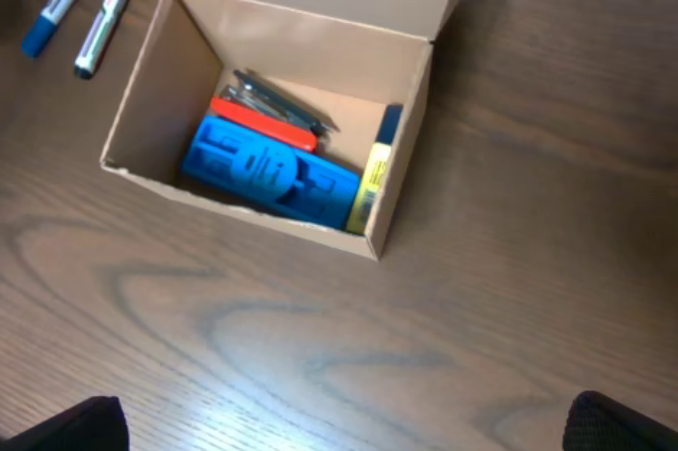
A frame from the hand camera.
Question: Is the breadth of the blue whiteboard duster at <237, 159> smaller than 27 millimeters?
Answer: No

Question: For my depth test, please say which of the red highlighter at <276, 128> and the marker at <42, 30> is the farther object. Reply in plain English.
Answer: Seen from the camera, of the red highlighter at <276, 128> and the marker at <42, 30> the further one is the marker.

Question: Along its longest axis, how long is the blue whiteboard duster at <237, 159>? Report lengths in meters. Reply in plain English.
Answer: The overall length of the blue whiteboard duster at <237, 159> works out to 0.141 meters.

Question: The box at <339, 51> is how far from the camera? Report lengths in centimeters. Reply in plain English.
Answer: The estimated depth of the box at <339, 51> from the camera is 33.8 centimeters.

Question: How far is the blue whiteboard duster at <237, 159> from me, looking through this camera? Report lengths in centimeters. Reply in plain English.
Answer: The camera sees the blue whiteboard duster at <237, 159> at a depth of 37.5 centimeters.

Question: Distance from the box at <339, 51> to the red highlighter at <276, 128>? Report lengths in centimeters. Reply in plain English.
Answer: The estimated distance from the box at <339, 51> to the red highlighter at <276, 128> is 8.0 centimeters.

